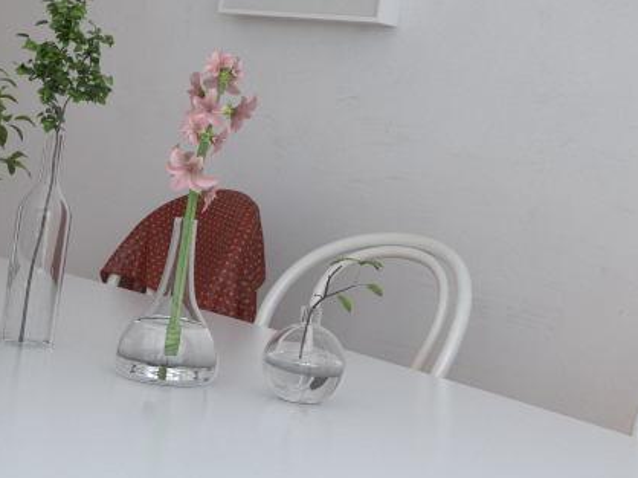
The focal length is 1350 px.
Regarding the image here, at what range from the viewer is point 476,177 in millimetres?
2250

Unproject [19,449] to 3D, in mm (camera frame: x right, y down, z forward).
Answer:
(-230, 161, 1081)

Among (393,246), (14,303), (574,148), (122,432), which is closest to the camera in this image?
(122,432)

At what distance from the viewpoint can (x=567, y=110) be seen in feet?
6.98

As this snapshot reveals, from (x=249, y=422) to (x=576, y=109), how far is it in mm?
1030

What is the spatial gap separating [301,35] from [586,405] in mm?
912

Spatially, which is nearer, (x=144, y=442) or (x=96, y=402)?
(x=144, y=442)

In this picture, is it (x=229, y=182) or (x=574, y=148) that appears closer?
(x=574, y=148)

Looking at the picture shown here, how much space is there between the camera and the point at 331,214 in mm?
2479

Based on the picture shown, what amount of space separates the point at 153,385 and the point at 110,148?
5.30ft

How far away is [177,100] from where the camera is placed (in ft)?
9.18

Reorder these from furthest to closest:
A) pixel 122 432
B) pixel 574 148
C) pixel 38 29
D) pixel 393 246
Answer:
pixel 38 29 → pixel 574 148 → pixel 393 246 → pixel 122 432

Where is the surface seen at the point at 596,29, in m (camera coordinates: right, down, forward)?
(0.44, -0.33, 2.09)

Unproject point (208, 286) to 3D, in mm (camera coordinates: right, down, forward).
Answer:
(-176, 74, 2203)

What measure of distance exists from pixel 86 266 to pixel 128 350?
5.29ft

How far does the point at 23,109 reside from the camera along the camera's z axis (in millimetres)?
3176

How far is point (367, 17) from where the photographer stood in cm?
237

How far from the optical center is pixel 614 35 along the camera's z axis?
2071mm

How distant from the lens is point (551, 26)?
215 cm

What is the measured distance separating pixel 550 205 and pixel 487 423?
80cm

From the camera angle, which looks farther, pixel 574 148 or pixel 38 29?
pixel 38 29

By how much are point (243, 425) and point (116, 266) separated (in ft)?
4.24

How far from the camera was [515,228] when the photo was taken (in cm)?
219
